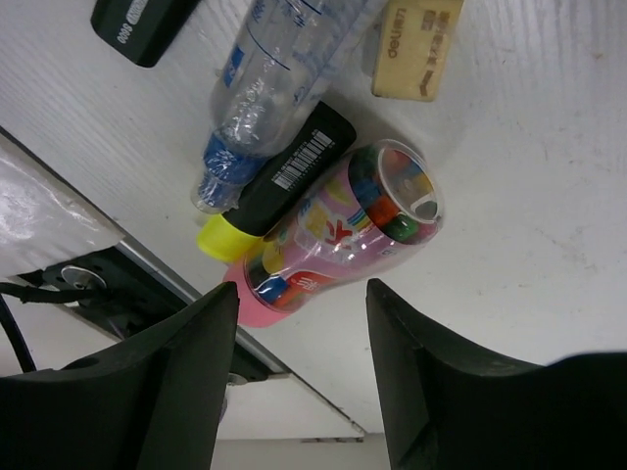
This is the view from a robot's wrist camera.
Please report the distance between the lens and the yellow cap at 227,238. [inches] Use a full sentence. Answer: From the lens, the yellow cap at 227,238 is about 7.8 inches away.
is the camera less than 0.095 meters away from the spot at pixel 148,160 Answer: nope
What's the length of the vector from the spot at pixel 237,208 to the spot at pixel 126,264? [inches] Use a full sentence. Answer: Measured in 3D, the distance from the spot at pixel 237,208 to the spot at pixel 126,264 is 5.5 inches.
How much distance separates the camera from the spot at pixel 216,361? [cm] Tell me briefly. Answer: The spot at pixel 216,361 sits 11.6 centimeters from the camera.
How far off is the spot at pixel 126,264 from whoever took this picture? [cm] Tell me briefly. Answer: The spot at pixel 126,264 sits 26.8 centimeters from the camera.
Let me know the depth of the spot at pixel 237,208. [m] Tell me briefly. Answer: The depth of the spot at pixel 237,208 is 0.174 meters.
